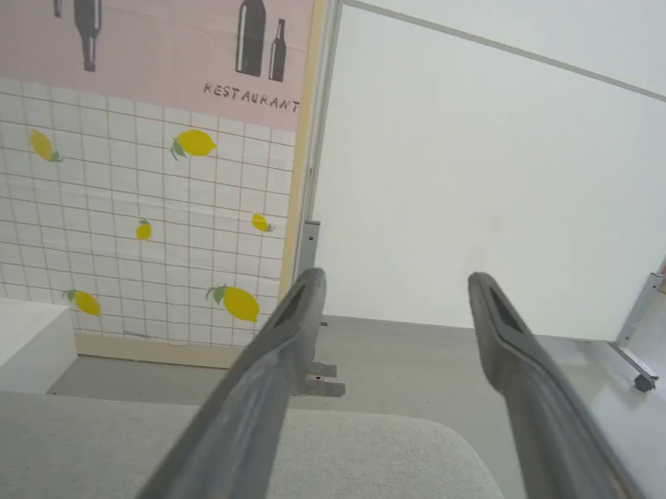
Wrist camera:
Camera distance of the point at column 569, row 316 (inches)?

about 43 inches

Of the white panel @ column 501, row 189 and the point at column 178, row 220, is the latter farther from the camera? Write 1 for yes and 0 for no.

0

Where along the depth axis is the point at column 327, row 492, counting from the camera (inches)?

about 14 inches

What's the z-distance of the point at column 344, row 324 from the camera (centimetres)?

about 112 centimetres

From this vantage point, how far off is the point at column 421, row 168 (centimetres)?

about 91 centimetres

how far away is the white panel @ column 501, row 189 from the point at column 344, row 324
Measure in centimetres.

about 60 centimetres

